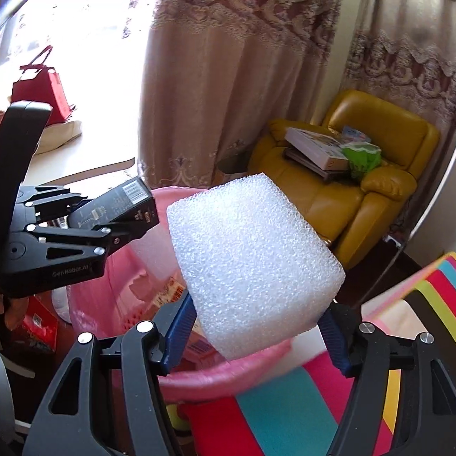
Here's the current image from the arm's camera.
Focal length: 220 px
the white foam block est. width (centimeters) = 5.9
lens-to-white foam block distance (centimeters) = 8.2
